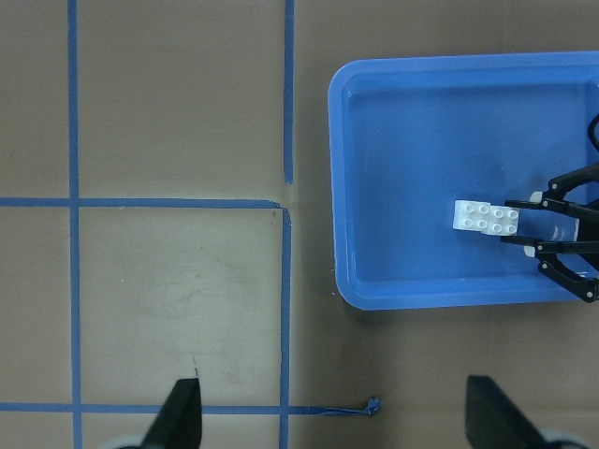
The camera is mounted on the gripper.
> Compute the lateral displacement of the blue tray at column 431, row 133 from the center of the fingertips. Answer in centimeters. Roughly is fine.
Maybe 13 centimeters right.
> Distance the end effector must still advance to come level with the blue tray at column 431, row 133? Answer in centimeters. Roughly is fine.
35 centimeters ahead.
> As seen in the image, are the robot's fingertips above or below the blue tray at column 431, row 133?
In the image, the robot's fingertips are below the blue tray at column 431, row 133.
